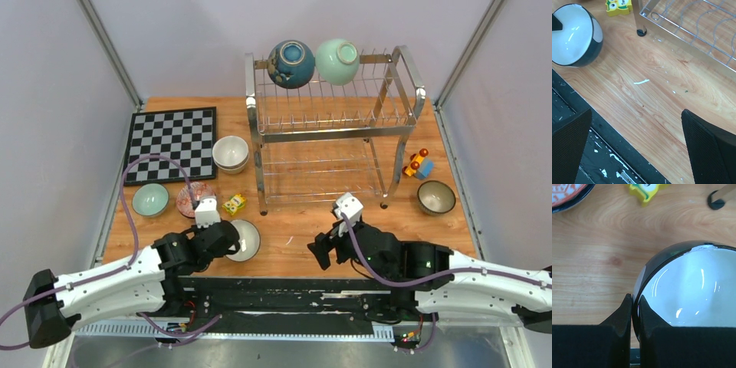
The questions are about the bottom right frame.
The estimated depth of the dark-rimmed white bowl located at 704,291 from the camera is 7 in.
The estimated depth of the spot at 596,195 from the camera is 8 in.
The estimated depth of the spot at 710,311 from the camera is 7 in.
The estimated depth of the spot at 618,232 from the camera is 8 in.
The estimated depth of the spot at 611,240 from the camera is 8 in.
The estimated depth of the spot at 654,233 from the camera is 8 in.
